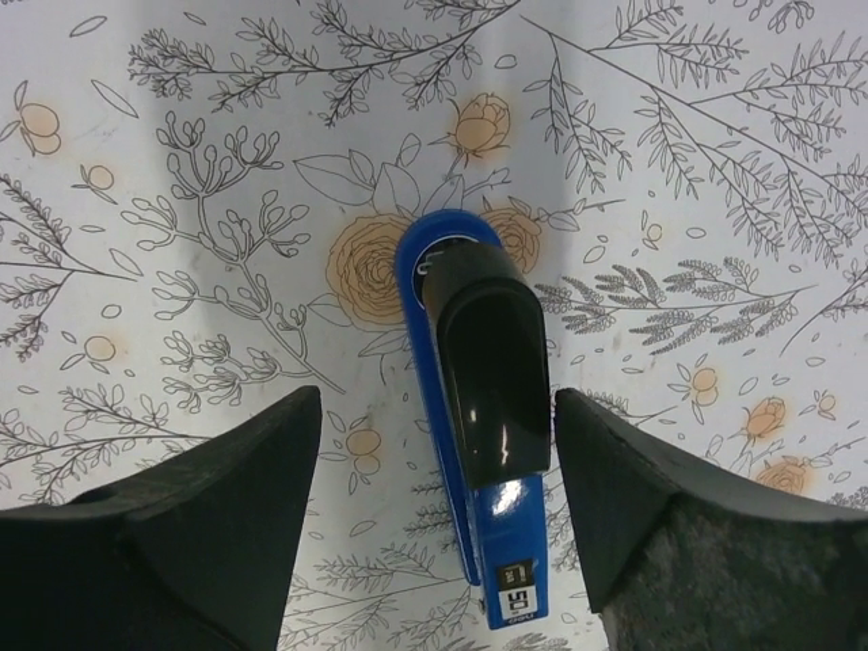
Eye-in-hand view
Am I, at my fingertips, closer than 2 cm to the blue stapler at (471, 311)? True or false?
False.

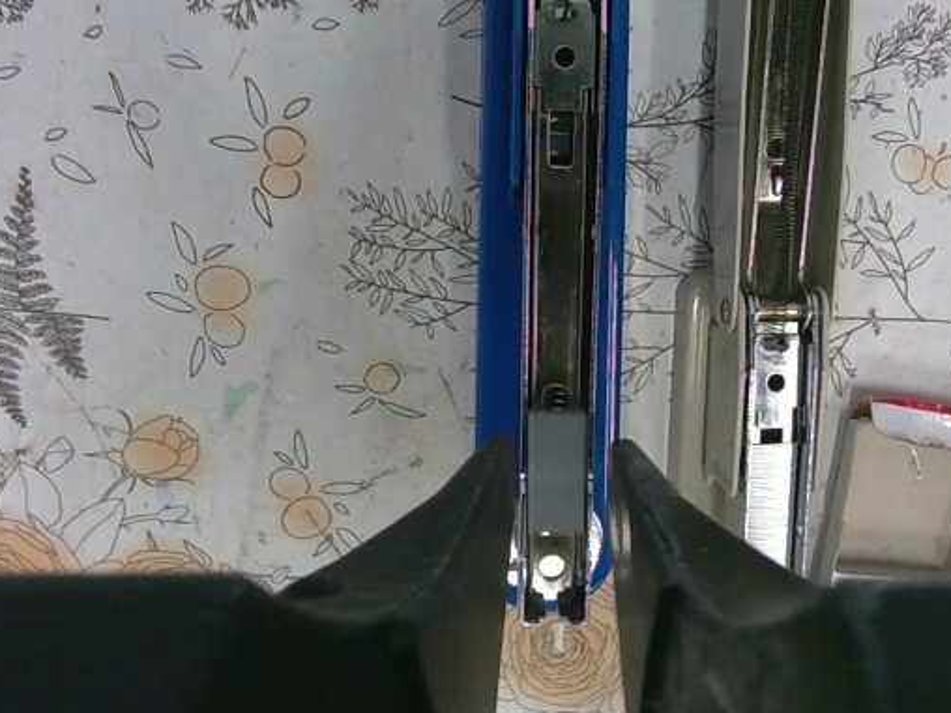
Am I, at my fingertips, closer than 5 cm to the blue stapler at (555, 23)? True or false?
False.

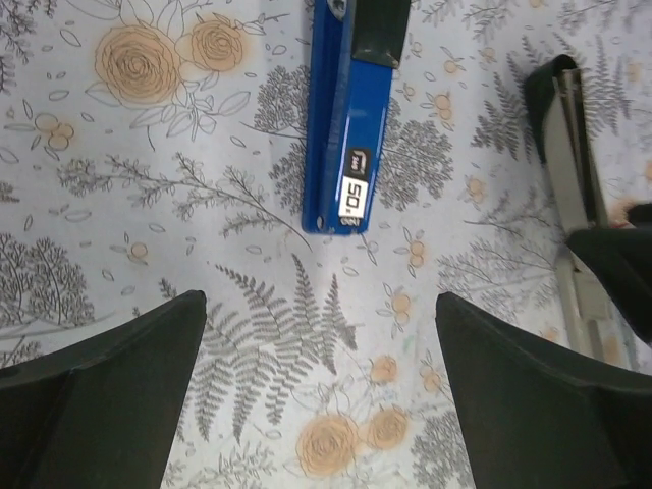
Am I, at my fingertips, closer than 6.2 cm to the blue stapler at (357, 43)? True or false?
False.

